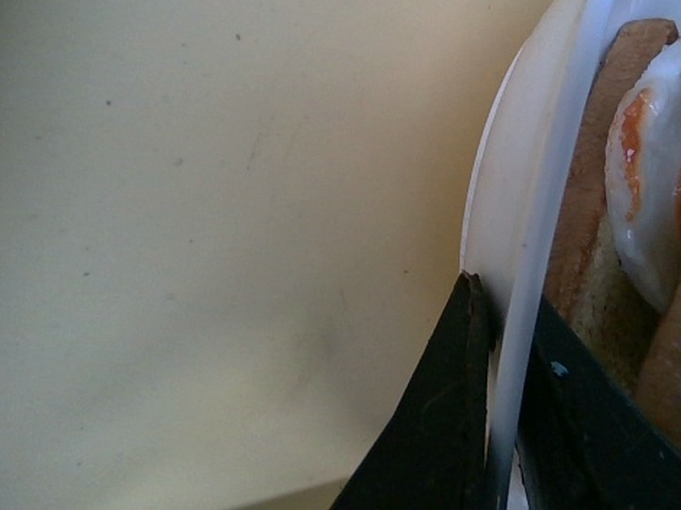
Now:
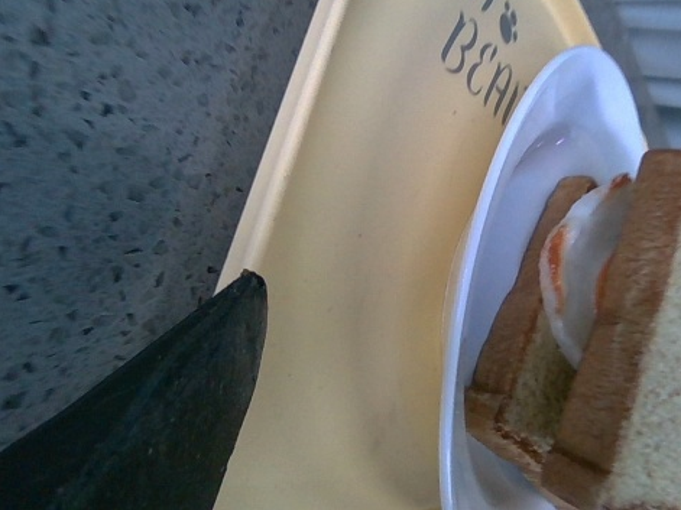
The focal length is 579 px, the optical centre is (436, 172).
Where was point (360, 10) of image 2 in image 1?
out of view
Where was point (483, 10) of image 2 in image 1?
out of view
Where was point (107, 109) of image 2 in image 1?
out of view
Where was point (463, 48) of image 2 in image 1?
out of view
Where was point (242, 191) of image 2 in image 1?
out of view
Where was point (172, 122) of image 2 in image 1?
out of view
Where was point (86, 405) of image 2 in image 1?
on the gripper
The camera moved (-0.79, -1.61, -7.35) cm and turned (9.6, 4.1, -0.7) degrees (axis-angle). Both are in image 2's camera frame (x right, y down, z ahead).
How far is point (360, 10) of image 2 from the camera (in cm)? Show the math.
Same point in image 1: out of view, so can't triangulate
Depth by eye ≈ 15.9 cm
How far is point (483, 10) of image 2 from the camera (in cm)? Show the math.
Same point in image 1: out of view, so can't triangulate
Depth by eye ≈ 21.9 cm
